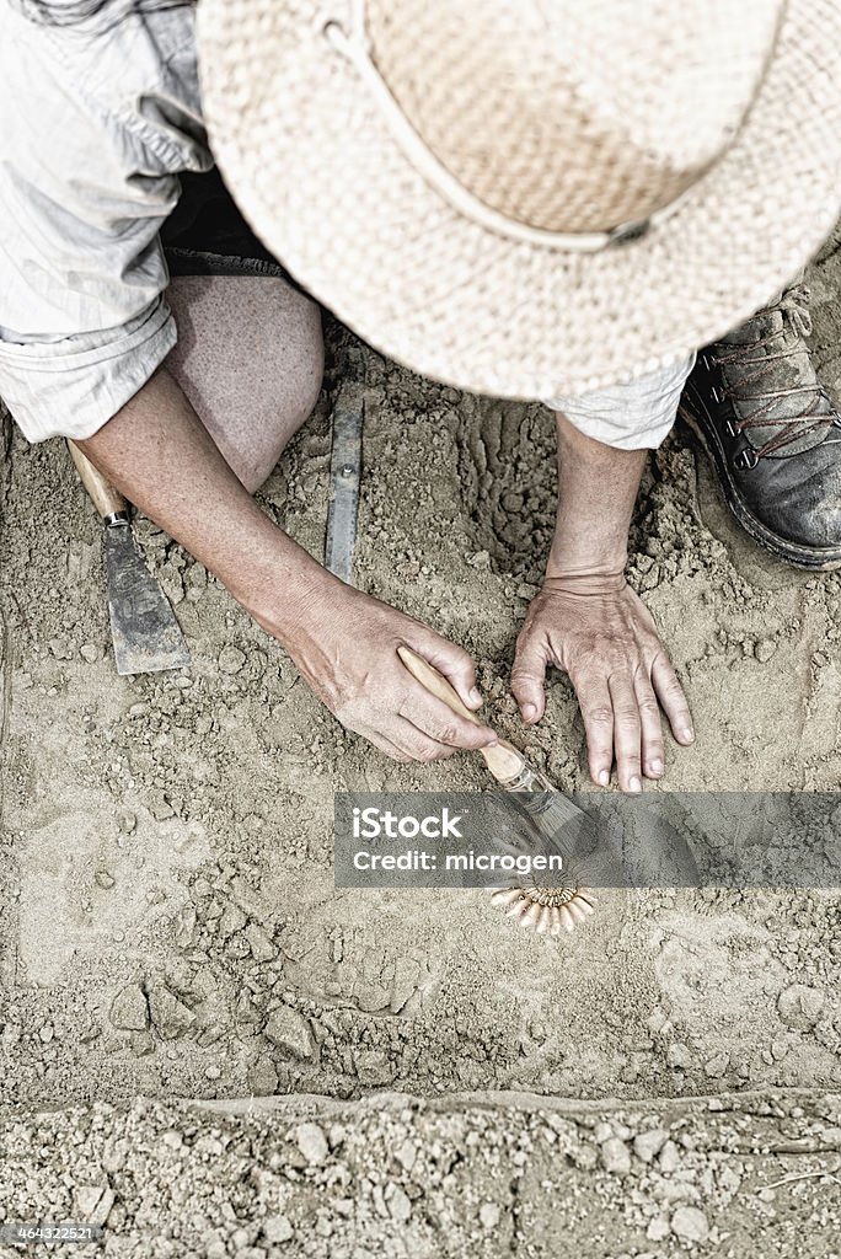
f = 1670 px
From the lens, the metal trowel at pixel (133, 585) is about 1.13 metres away.
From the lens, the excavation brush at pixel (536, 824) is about 1.07 metres away.
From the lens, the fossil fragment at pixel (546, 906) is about 1.06 metres away.
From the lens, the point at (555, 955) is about 1.05 metres away.
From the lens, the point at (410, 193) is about 0.73 metres away.
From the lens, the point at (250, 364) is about 1.11 metres away.
